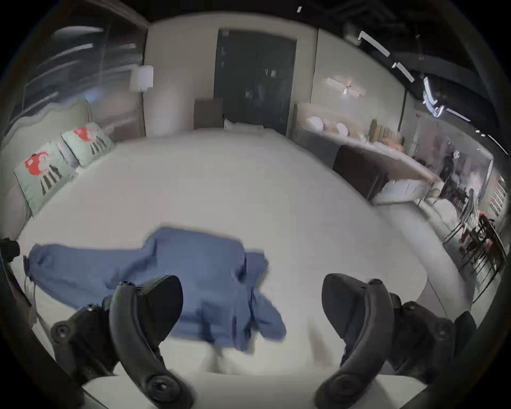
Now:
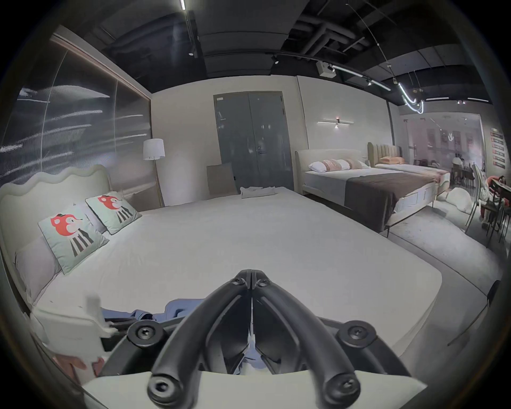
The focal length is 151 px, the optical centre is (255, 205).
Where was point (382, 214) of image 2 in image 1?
[369, 189]
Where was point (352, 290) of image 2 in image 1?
[325, 256]
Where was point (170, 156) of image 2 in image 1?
[159, 88]
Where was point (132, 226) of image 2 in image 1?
[105, 157]
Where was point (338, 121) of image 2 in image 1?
[348, 86]
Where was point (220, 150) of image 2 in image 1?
[214, 86]
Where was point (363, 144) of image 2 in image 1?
[367, 119]
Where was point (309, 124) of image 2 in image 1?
[317, 81]
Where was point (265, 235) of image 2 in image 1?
[236, 170]
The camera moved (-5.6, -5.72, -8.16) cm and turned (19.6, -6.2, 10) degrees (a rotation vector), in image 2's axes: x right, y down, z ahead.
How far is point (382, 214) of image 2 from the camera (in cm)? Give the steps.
Same point in image 1: (369, 189)
Lens distortion: too large to triangulate
Estimated depth ~ 112.9 cm
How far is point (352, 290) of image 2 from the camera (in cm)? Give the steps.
Same point in image 1: (325, 256)
Lens distortion: too large to triangulate
Estimated depth ~ 26.8 cm
